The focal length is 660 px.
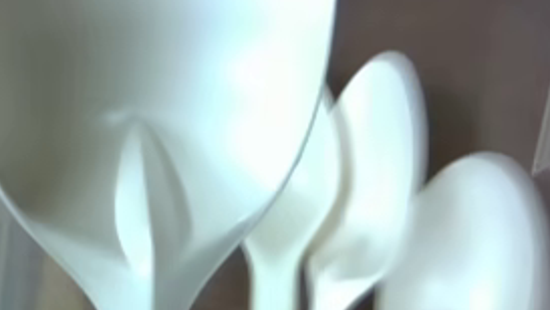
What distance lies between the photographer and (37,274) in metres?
0.201

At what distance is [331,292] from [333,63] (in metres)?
0.063

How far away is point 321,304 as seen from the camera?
7.14 inches

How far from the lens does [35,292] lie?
0.201m

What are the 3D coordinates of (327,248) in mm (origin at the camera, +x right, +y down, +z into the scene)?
(13, 25, 179)

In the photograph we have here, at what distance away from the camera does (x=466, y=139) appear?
0.188 metres

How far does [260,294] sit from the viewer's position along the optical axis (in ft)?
0.609

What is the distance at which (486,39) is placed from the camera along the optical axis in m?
0.188

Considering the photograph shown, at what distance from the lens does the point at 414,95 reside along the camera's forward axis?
187mm

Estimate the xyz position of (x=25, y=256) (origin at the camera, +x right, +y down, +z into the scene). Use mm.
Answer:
(-81, 33, 202)

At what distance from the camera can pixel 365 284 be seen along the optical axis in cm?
17.6

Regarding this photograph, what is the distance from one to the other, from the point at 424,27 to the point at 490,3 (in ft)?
0.055

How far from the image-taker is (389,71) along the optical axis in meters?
0.181

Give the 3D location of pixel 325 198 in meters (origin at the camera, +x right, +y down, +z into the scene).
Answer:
(0.013, 0.012, 0.179)

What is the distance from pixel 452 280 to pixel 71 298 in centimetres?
11.2

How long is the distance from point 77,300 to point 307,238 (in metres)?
0.077
